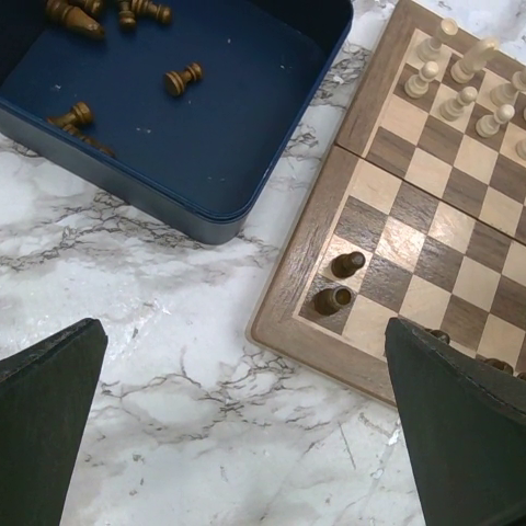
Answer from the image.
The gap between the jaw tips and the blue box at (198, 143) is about 21.4 cm.
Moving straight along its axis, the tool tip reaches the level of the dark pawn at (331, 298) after 8.2 cm.
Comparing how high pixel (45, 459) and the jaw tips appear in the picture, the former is lower.
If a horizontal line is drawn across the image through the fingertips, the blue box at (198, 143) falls above it.
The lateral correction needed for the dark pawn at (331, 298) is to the right.
